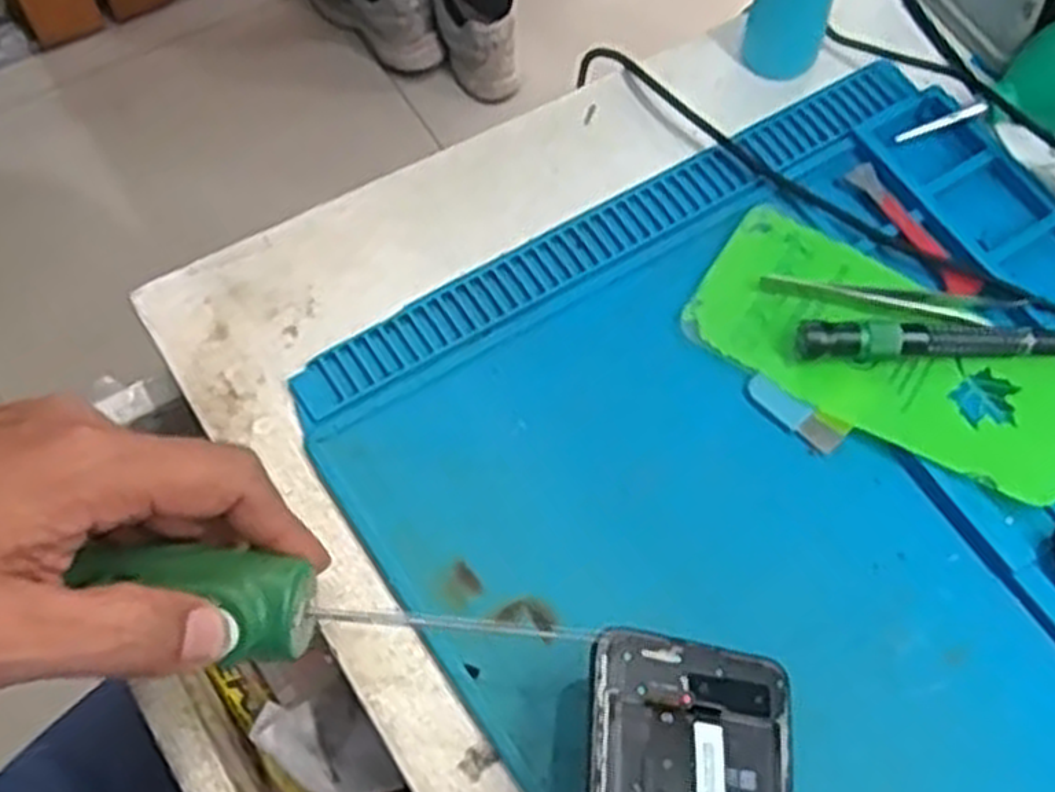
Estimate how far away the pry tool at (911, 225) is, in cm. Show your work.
Opposite edges: (853, 169), (973, 296)
Real span across the view: about 7.3 cm
Span in pixels = sqrt((973 - 853)^2 + (296 - 169)^2) = 175 px
Focal length: about 1080 px
Distance from the camera = focal length * real span / span in pixels = 1080 * 7.3 / 175 = 45.1 cm
